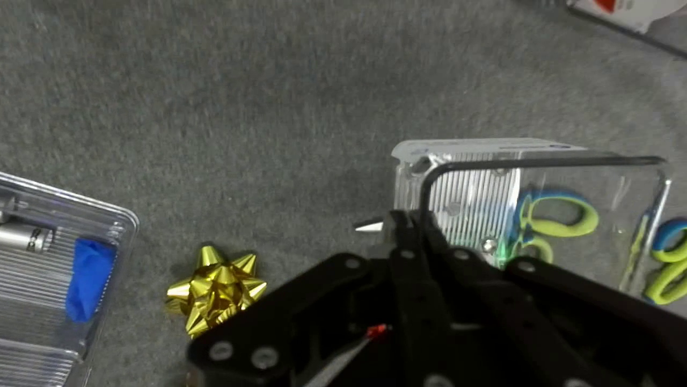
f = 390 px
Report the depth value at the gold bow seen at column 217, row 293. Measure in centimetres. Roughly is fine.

27 centimetres.

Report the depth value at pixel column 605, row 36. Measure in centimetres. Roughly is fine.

27 centimetres.

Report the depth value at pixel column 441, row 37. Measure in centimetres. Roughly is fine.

25 centimetres.

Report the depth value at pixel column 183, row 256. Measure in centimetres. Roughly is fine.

27 centimetres.

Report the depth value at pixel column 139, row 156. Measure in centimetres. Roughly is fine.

24 centimetres.

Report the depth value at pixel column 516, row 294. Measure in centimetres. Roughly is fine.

10 centimetres.

